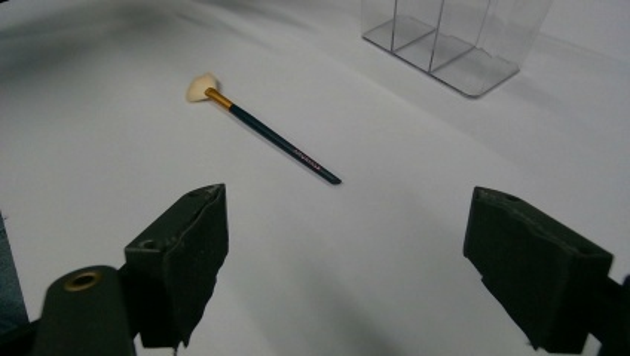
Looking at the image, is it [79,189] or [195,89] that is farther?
[195,89]

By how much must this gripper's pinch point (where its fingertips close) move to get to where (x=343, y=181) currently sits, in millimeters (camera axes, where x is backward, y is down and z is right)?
(-86, -7, 10)

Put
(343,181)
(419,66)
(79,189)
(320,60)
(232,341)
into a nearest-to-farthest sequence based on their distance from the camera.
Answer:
(232,341)
(343,181)
(79,189)
(419,66)
(320,60)

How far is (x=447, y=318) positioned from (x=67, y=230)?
0.735 feet

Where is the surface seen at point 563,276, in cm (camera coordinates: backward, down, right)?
(-6.5, 2.0, 5.1)

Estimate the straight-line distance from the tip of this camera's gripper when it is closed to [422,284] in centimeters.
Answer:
7.5

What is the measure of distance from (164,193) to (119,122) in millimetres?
96

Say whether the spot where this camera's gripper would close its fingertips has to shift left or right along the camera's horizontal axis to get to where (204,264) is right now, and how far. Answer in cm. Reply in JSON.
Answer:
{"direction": "left", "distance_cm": 3.6}

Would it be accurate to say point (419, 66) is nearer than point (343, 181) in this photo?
No

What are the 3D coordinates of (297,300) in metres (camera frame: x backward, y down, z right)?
(-0.158, 0.060, -0.008)

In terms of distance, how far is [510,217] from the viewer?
0.080 m

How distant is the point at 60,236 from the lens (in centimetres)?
19.8

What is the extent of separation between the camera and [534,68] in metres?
0.241

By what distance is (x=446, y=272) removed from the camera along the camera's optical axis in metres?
0.158

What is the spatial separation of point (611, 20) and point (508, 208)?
31.3cm

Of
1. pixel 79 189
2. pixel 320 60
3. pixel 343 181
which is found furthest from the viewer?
pixel 320 60

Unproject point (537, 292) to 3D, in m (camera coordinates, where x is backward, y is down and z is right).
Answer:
(-0.072, 0.026, 0.050)

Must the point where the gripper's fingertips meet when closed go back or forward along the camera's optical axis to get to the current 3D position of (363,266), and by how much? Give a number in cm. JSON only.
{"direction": "forward", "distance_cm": 5.3}

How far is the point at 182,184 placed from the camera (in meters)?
0.212

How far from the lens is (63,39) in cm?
36.0

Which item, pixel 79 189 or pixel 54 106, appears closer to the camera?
pixel 79 189

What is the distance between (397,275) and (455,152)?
0.091m

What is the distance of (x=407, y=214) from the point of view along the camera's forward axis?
0.179m

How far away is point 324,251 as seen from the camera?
6.78 inches

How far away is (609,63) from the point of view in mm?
237

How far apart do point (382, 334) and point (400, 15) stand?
220 mm
